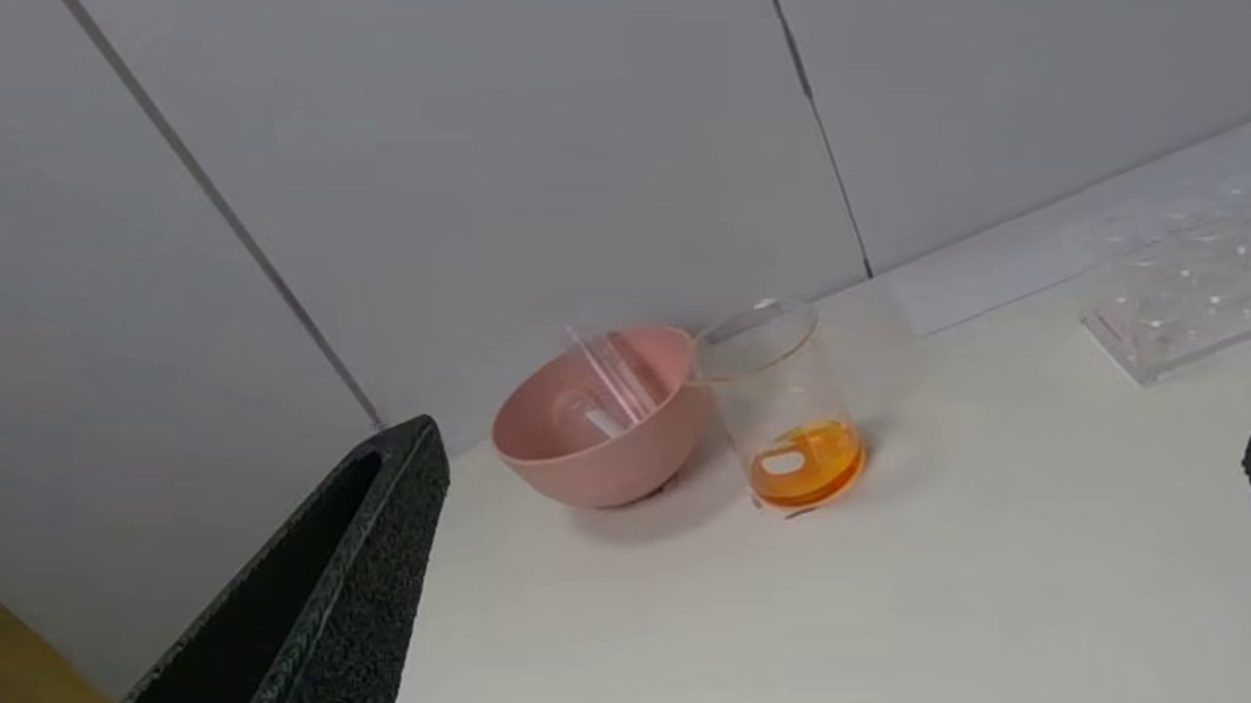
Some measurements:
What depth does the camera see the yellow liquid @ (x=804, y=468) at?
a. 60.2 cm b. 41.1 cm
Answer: a
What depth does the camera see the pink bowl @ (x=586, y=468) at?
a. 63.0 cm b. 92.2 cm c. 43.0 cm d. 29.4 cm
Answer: a
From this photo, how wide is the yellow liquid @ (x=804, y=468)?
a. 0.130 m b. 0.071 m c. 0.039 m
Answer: b
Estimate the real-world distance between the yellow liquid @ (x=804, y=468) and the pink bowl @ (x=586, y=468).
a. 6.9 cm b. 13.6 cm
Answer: b
